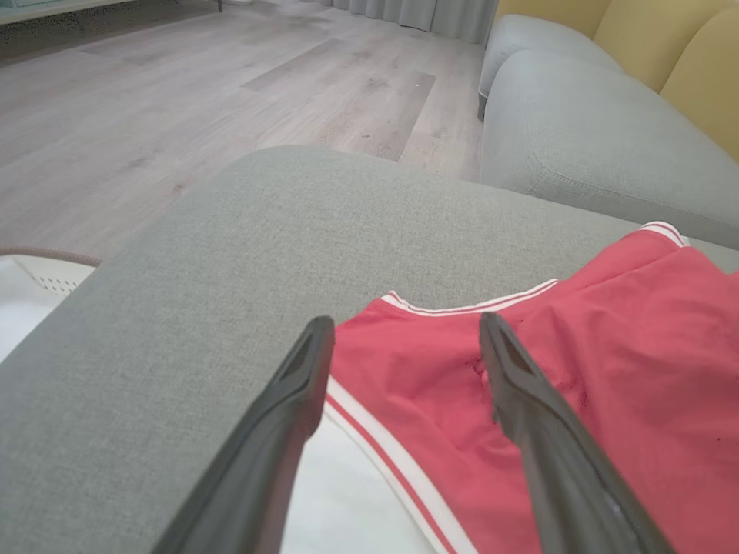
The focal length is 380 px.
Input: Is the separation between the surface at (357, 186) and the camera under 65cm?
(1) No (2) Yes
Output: (2)
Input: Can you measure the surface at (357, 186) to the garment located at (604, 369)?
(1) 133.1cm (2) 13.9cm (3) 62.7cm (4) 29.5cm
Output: (4)
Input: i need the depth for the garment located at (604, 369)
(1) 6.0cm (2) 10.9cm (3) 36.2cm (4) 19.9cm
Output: (4)
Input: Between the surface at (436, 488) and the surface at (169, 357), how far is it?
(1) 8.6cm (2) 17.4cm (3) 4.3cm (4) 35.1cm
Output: (2)
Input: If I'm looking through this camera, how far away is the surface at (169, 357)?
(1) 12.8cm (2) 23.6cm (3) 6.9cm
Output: (2)
